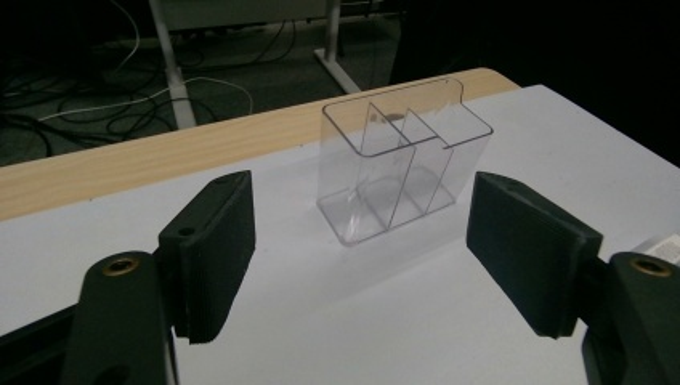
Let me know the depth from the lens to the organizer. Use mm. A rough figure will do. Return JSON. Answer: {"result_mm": 242}
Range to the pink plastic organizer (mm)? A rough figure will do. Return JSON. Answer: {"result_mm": null}
